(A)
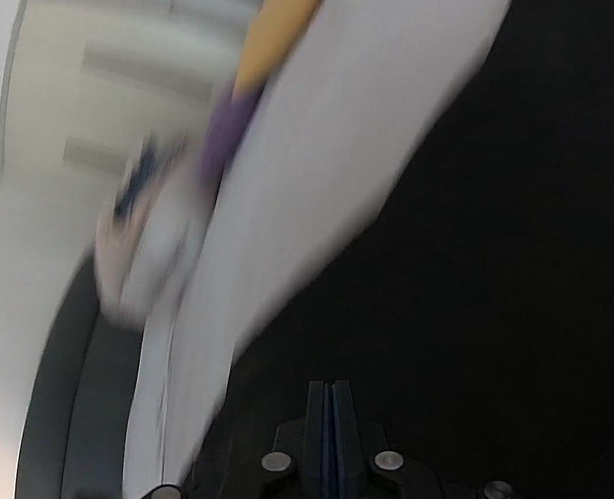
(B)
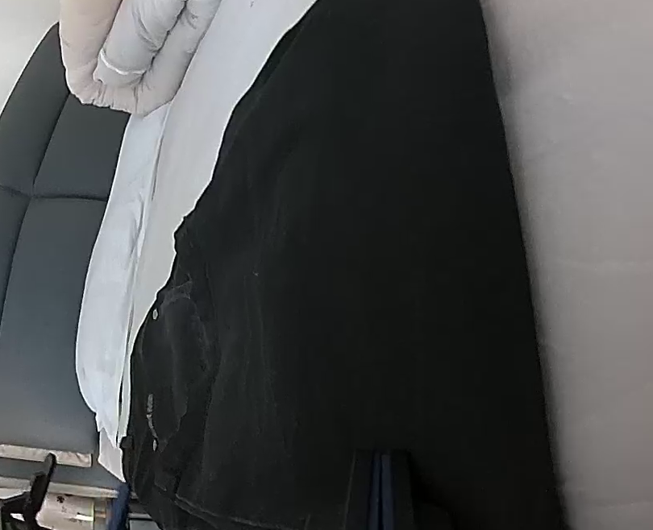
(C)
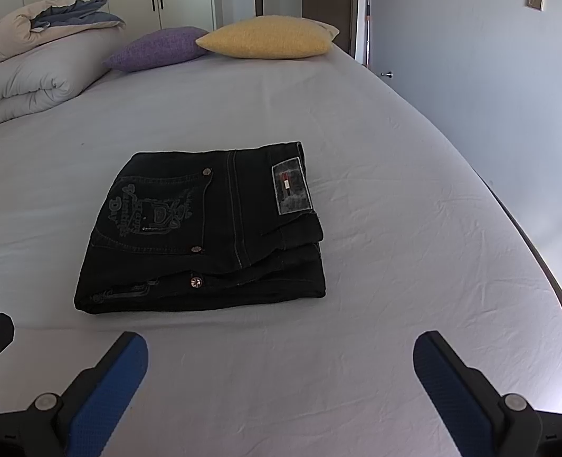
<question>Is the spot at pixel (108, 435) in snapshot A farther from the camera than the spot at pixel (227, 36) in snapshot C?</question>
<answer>yes</answer>
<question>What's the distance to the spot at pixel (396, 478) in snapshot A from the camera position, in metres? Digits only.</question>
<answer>0.07</answer>
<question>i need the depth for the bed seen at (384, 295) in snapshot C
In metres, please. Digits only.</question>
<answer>0.29</answer>
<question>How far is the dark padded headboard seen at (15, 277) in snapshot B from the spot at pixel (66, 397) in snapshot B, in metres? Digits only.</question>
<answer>0.48</answer>
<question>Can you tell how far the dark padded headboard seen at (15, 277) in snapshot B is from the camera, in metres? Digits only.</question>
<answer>1.52</answer>
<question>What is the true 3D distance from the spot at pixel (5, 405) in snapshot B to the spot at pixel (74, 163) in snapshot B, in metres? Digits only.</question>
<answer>0.93</answer>
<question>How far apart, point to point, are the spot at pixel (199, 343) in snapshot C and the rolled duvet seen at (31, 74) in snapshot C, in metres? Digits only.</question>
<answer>1.19</answer>
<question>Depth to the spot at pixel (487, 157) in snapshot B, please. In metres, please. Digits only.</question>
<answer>0.11</answer>
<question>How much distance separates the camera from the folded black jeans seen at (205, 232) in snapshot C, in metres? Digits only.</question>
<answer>0.32</answer>
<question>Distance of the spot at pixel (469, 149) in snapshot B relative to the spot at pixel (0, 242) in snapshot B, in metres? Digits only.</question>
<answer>1.89</answer>
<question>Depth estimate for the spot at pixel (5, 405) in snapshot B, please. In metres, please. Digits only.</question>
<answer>1.35</answer>
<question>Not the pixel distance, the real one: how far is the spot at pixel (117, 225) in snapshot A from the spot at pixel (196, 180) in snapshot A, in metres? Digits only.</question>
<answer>0.36</answer>
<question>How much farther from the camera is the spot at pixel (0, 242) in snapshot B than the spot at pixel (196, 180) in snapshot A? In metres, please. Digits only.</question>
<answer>0.34</answer>
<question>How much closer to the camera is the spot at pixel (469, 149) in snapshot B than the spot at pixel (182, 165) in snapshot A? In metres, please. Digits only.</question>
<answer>1.10</answer>
